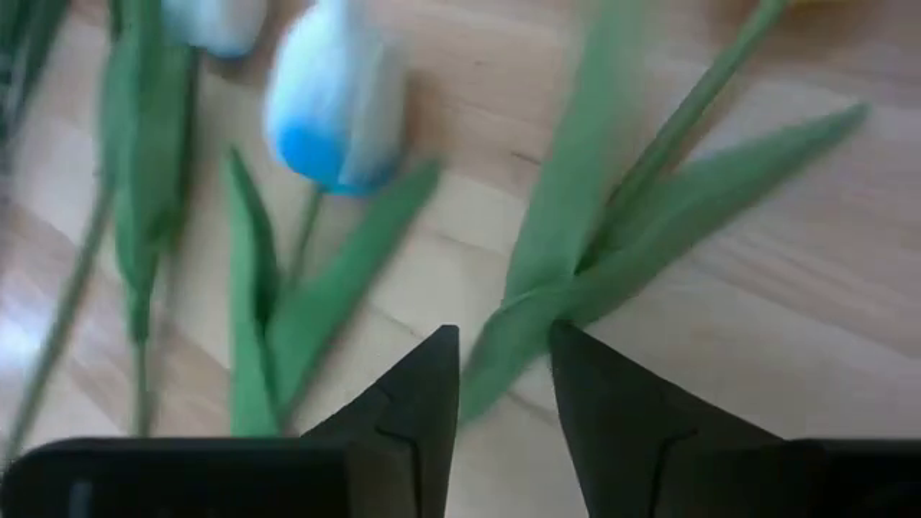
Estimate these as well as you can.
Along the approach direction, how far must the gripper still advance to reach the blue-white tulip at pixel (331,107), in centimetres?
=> Around 1.6 cm forward.
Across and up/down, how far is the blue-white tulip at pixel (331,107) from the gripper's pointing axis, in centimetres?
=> Go 4.0 cm left and 5.1 cm up.
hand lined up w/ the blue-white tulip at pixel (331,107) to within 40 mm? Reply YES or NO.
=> NO
